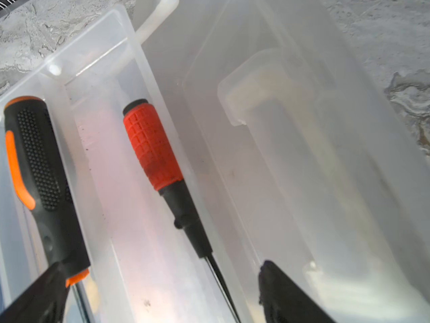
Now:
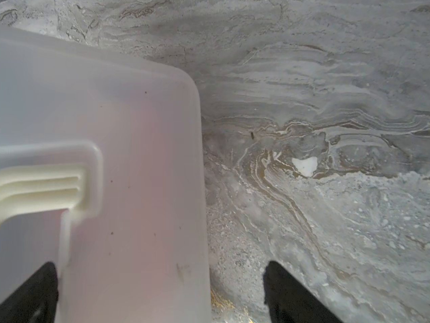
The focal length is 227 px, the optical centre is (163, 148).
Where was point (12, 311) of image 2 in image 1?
on the gripper
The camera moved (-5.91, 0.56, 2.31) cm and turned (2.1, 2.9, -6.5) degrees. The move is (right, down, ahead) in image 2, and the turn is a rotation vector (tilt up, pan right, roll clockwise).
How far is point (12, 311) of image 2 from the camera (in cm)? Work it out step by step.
Match in image 1: it moves with the camera, so can't triangulate
Depth ≈ 6.9 cm
